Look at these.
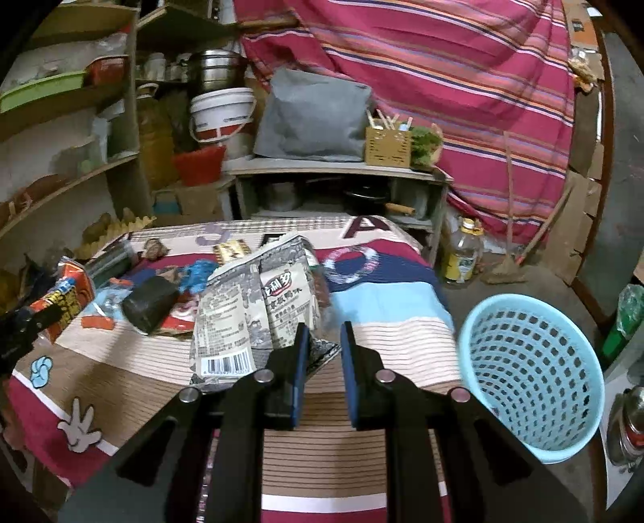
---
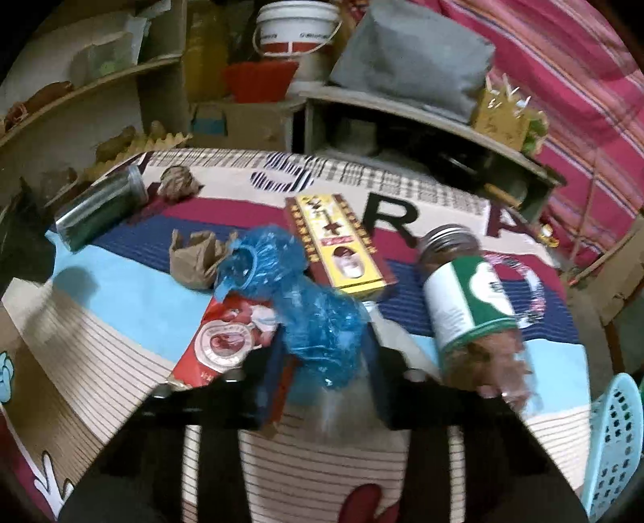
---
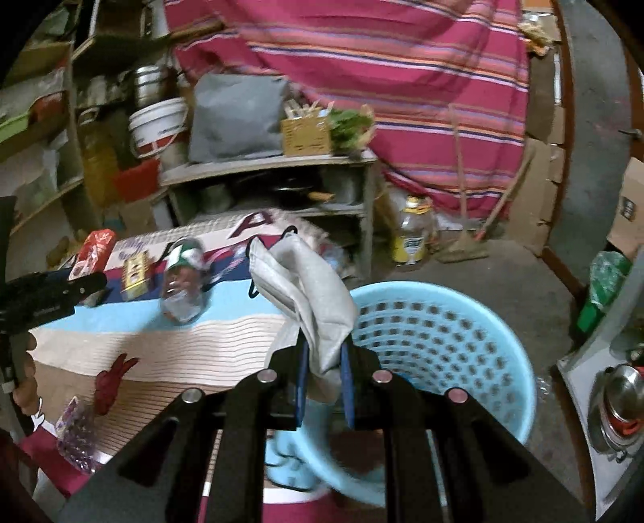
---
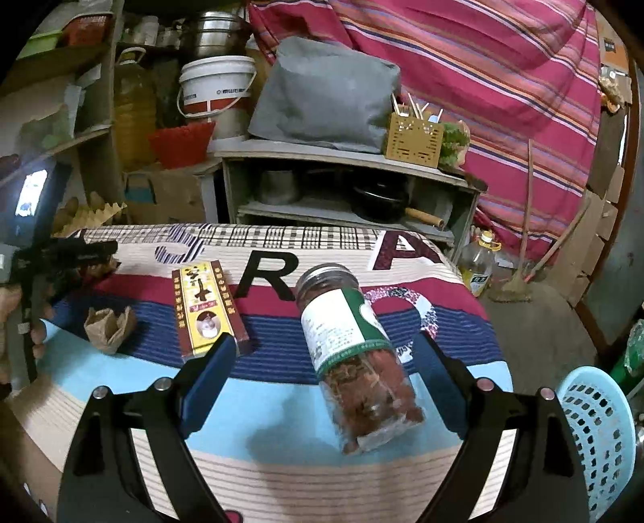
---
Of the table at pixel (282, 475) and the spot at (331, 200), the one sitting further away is the spot at (331, 200).
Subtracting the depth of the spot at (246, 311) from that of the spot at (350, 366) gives -95 mm.
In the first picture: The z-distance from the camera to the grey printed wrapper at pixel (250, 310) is 149 mm.
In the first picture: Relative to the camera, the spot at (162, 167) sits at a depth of 834 mm.
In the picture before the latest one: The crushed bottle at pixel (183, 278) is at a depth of 276 mm.
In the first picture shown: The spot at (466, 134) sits 947 mm from the camera.
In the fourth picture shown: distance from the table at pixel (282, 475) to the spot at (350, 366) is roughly 89 mm
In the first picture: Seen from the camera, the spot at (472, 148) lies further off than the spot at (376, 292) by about 674 mm.
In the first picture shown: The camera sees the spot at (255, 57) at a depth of 862 mm.
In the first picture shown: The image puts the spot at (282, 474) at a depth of 136 mm.
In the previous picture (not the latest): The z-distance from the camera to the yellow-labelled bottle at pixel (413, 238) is 1036 mm.
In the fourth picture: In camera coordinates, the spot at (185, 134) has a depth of 561 mm.
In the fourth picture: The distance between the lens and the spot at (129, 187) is 578 mm.
